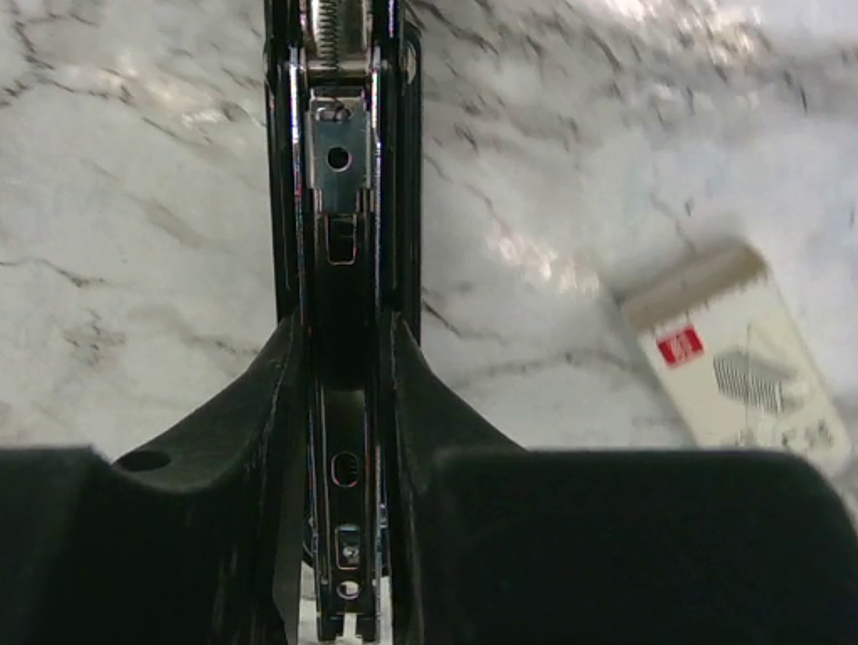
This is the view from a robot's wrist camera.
> Give me the side offset to the small white box @ (724, 346), measured from the fingertips. Roughly is fine. Spell it out.
Right by eight centimetres
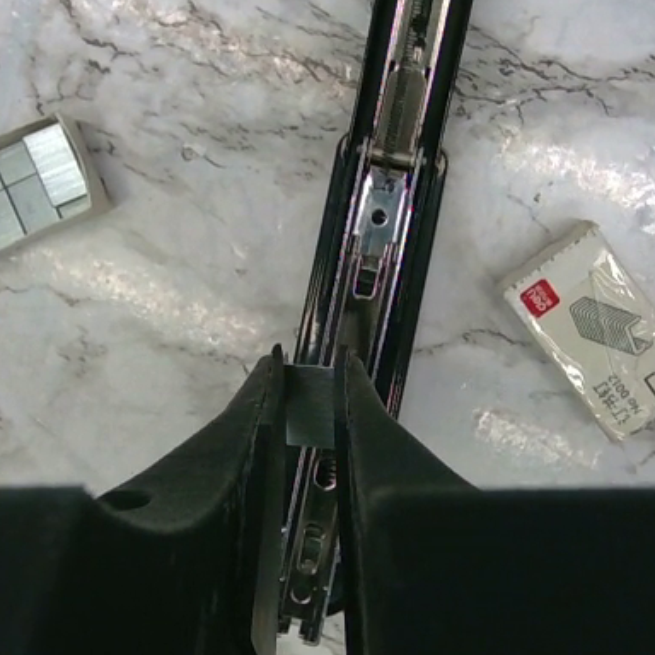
> Give me the side offset to the small white box @ (572, 295), measured from the fingertips. Roughly is fine. Spell it out.
Right by seven centimetres
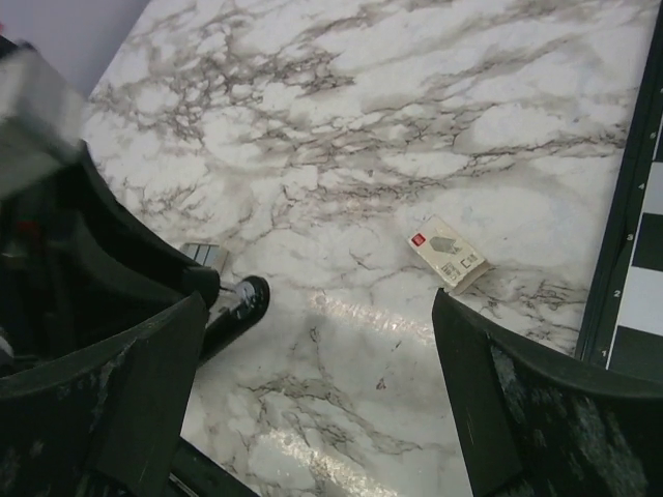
> Give me the side offset to the small white box @ (454, 259), measured from the fingertips. Roughly is fine. Spell it out.
Right by nine centimetres
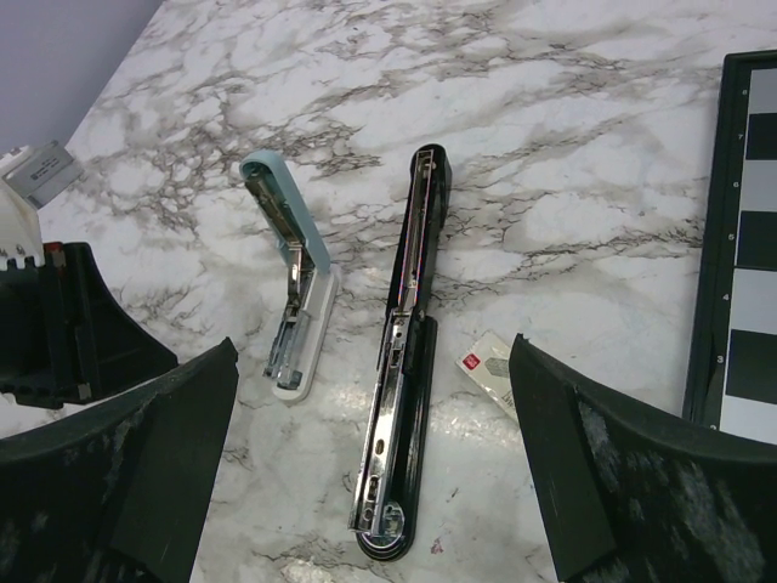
> Give me the side offset to the stapler @ (313, 278), measured from the fingertips. Roughly is fine. Spell it out.
Left by five centimetres
